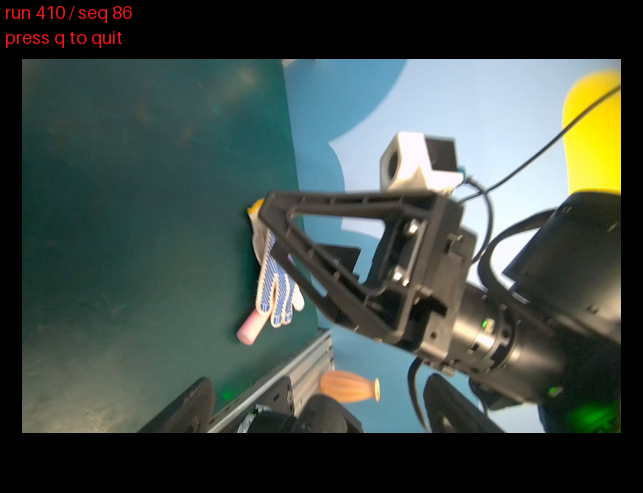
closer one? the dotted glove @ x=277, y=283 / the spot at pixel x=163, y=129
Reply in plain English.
Looks like the spot at pixel x=163, y=129.
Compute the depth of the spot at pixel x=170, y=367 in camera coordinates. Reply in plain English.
0.216 m.
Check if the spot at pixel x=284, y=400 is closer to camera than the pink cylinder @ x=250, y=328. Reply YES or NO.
NO
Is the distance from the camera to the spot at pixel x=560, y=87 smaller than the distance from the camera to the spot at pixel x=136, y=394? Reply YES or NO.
NO
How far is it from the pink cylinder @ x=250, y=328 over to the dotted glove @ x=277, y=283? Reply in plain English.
About 0.072 m.
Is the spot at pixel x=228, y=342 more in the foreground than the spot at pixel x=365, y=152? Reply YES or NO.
YES
